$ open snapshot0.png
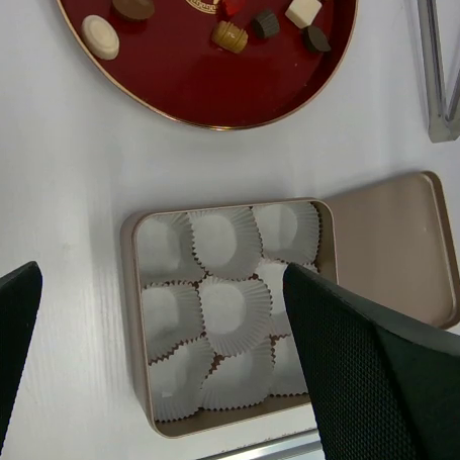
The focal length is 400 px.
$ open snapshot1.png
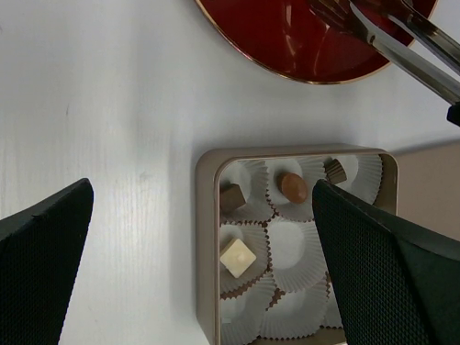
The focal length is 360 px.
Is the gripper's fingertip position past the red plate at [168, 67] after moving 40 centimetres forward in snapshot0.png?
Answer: Yes
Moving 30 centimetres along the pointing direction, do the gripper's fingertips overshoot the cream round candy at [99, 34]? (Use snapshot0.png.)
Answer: Yes
